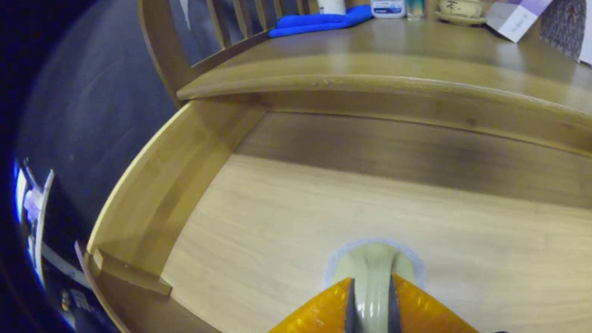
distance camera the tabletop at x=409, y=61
14.4 cm.
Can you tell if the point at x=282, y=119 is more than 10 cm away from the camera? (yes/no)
Yes.
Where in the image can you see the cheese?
No cheese in view.
